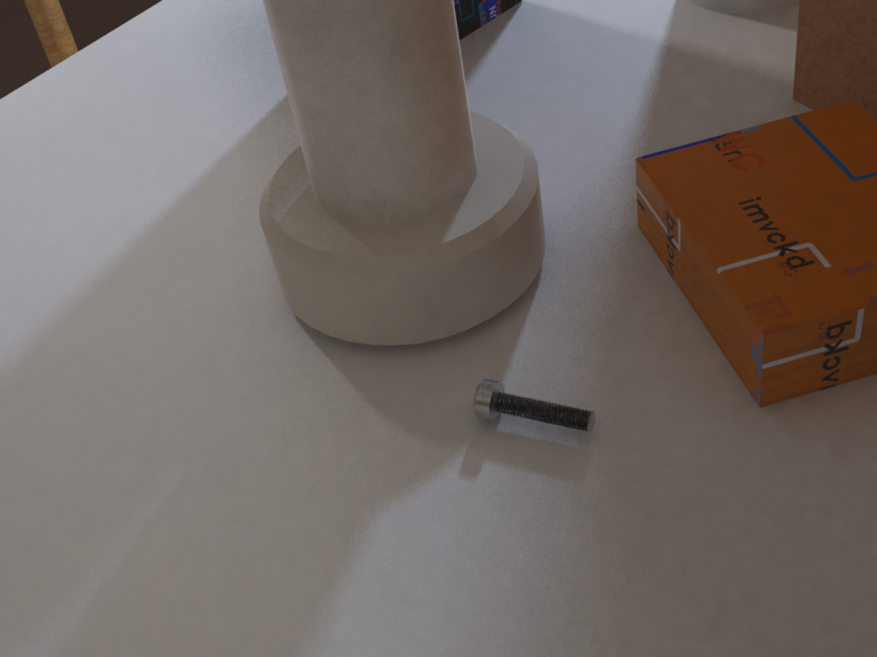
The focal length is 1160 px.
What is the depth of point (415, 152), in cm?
32.5
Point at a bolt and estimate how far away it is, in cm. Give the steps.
Pixel: (528, 408)
Opposite edges: (474, 397), (594, 421)
Apparent size = √((594 - 474)² + (421 - 397)²) = 122 px
Actual size ≈ 3.4 cm
Distance from the camera = focal length × actual size / apparent size = 1160 × 3.4 / 122 = 32.3 cm
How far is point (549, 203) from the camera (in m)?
0.40
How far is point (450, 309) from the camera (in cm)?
34.0
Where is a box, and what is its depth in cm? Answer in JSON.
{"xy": [775, 245], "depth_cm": 31.8}
